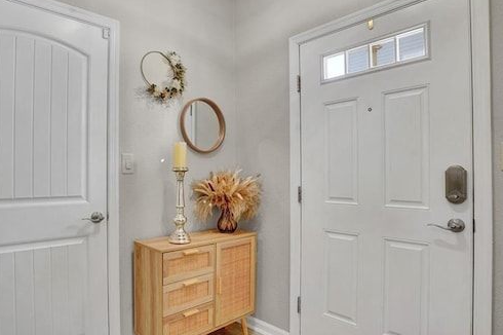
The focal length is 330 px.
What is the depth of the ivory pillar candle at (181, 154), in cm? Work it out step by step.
Opposite edges: (180, 141), (180, 170)
Actual span ≈ 17.2 cm
Span in the image = 170 - 141 = 29 px
Distance = focal length × actual span / span in the image = 330 × 17.2 / 29 = 195.7 cm
